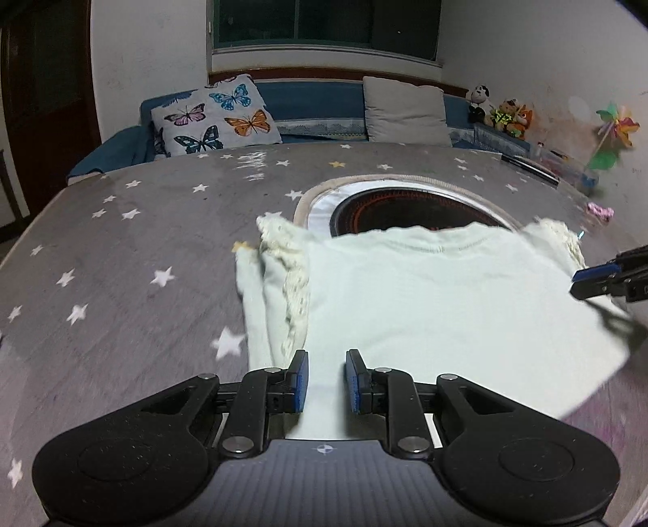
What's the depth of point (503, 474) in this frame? About 0.04 m from the camera.
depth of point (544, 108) Approximately 1.34 m.
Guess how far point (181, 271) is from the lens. Around 0.24 m.
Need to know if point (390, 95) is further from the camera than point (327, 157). Yes
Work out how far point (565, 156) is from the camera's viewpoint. 1.28 m.
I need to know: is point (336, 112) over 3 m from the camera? No
